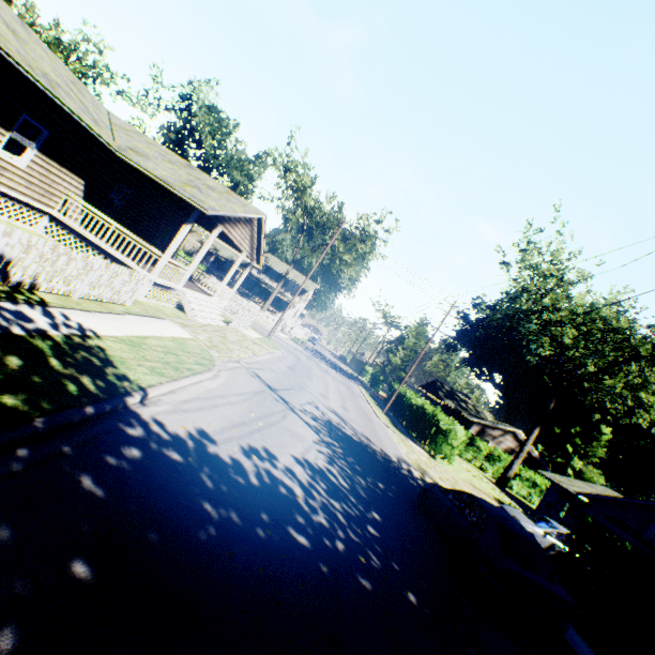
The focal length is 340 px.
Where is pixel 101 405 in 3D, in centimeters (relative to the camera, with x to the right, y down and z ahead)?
(-353, 121, 529)

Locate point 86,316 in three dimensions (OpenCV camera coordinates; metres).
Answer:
(-5.93, -0.28, 8.33)

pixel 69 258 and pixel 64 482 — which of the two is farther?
pixel 69 258

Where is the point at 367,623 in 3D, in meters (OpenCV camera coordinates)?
(0.54, 4.00, 4.64)

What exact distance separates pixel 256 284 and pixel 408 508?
175 ft

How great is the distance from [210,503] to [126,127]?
20.4m

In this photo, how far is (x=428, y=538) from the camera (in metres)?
9.04

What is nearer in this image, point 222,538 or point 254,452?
point 222,538

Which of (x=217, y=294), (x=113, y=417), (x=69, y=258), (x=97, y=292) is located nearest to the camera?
(x=113, y=417)

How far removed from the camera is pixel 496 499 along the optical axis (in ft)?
80.3

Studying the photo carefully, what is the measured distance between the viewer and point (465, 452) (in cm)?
3866

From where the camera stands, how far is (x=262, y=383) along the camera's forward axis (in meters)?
13.4

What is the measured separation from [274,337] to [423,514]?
84.6 feet

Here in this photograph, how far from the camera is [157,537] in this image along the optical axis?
3823mm

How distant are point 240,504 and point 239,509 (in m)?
0.14

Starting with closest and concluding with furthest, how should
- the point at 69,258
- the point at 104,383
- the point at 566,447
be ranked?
the point at 104,383
the point at 69,258
the point at 566,447

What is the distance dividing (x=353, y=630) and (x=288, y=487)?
280 centimetres

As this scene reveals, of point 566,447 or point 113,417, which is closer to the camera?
point 113,417

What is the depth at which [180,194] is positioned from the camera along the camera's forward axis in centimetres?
1324

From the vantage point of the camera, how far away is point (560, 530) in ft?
50.6

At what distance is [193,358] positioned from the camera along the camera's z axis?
10.6 m

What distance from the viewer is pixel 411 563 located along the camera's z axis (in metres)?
7.10

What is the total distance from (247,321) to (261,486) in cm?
1972
